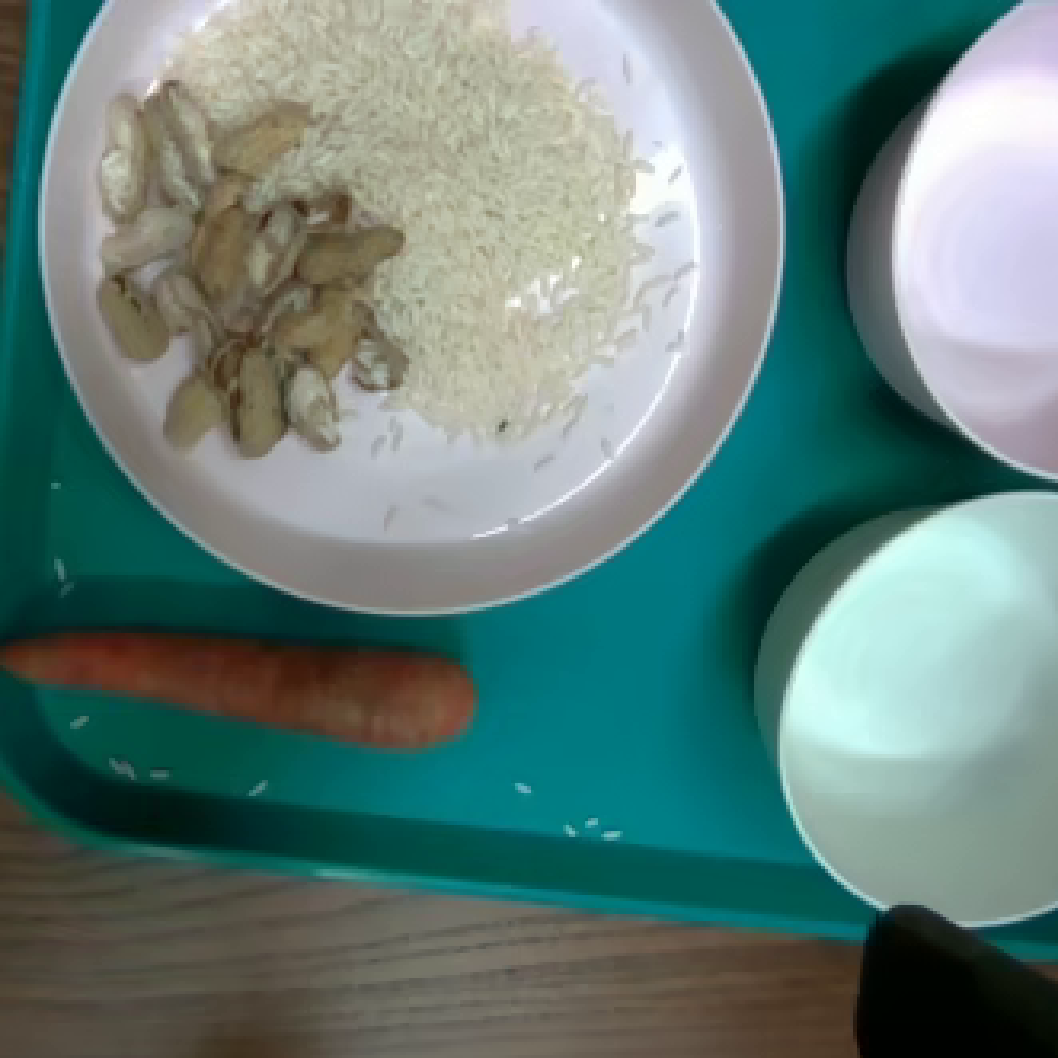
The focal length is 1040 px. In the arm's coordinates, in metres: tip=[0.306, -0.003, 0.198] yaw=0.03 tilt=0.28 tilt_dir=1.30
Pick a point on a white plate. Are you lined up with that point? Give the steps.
White plate: at (433, 529)
Going straight down, the gripper lands at: (349, 571)
Offset right in the picture ≈ 0.023 m
Offset up in the picture ≈ 0.010 m
Picture right, in the arm's axes = (cos(yaw), sin(yaw)) = (cos(0.03), sin(0.03)) = (1.000, 0.030)
Picture up, in the arm's axes = (-sin(yaw), cos(yaw)) = (-0.030, 1.000)
Move = offset right × picture right + offset up × picture up = 0.023 × (1.000, 0.030) + 0.010 × (-0.030, 1.000) = (0.023, 0.011) m
Goal = tip + move = (0.306, -0.003) + (0.023, 0.011) = (0.329, 0.008) m
Length of the move = √(0.023² + 0.011²) = 0.025 m
Lined up (within 0.02 m)? 0.025 ≥ 0.02, so no
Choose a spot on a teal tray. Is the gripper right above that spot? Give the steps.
Teal tray: at (612, 660)
Going straight down, the gripper lands at: (349, 571)
Offset right in the picture ≈ 0.077 m
Offset up in the picture ≈ -0.029 m
Picture right, in the arm's axes = (cos(yaw), sin(yaw)) = (cos(0.03), sin(0.03)) = (1.000, 0.030)
Picture up, in the arm's axes = (-sin(yaw), cos(yaw)) = (-0.030, 1.000)
Move = offset right × picture right + offset up × picture up = 0.077 × (1.000, 0.030) + (-0.029) × (-0.030, 1.000) = (0.078, -0.027) m
Goal = tip + move = (0.306, -0.003) + (0.078, -0.027) = (0.384, -0.030) m
Length of the move = √(0.078² + (-0.027)²) = 0.083 m
Lined up (within 0.02 m)? 0.083 ≥ 0.02, so no
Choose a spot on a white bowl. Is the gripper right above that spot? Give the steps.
White bowl: at (989, 637)
Going straight down, the gripper lands at: (349, 571)
Offset right in the picture ≈ 0.192 m
Offset up in the picture ≈ -0.023 m
Picture right, in the arm's axes = (cos(yaw), sin(yaw)) = (cos(0.03), sin(0.03)) = (1.000, 0.030)
Picture up, in the arm's axes = (-sin(yaw), cos(yaw)) = (-0.030, 1.000)
Move = offset right × picture right + offset up × picture up = 0.192 × (1.000, 0.030) + (-0.023) × (-0.030, 1.000) = (0.193, -0.017) m
Goal = tip + move = (0.306, -0.003) + (0.193, -0.017) = (0.499, -0.020) m
Length of the move = √(0.193² + (-0.017)²) = 0.194 m
Lined up (within 0.02 m)? 0.194 ≥ 0.02, so no
